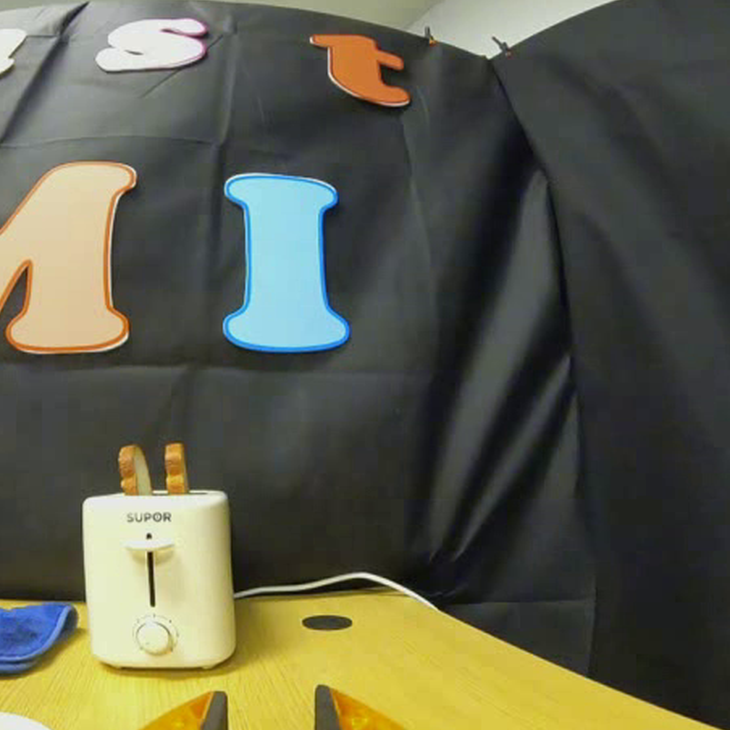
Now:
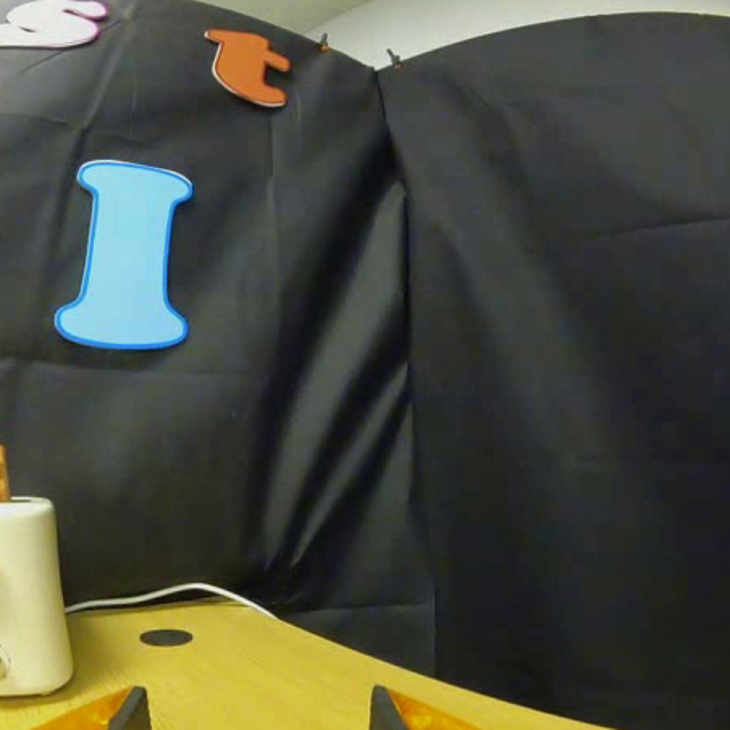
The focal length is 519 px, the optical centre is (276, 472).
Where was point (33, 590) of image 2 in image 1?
[205, 573]
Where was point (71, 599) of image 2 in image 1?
[242, 584]
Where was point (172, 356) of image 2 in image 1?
[336, 356]
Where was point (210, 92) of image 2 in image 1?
[334, 98]
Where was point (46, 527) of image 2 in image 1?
[219, 516]
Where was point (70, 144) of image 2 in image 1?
[211, 160]
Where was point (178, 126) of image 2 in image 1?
[311, 134]
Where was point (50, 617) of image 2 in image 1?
[219, 598]
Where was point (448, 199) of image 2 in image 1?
[588, 185]
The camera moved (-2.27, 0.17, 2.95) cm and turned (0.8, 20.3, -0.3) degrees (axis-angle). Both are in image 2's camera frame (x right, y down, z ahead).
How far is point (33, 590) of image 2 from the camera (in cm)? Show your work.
Match in image 1: (205, 573)
Lens distortion: too large to triangulate
Depth by eye ≈ 36.1 cm
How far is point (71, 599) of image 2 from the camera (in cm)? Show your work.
Match in image 1: (242, 584)
Lens distortion: too large to triangulate
Depth by eye ≈ 61.0 cm
